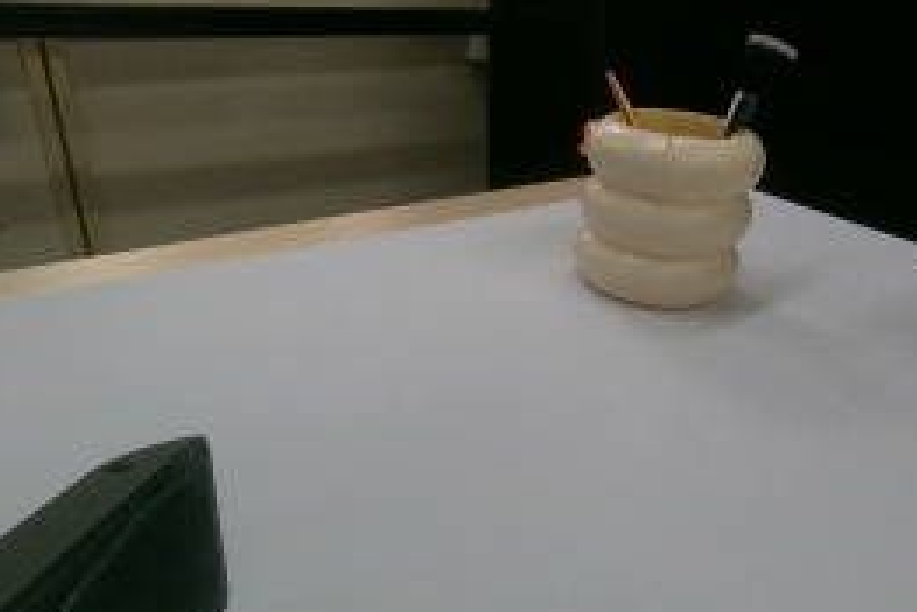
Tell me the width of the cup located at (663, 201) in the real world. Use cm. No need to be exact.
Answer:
10 centimeters
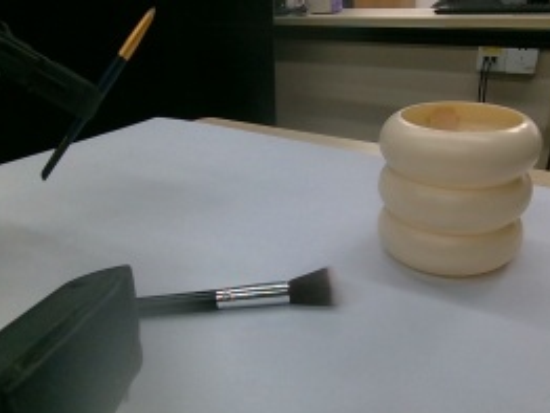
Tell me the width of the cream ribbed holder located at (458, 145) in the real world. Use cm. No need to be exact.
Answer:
10 centimeters
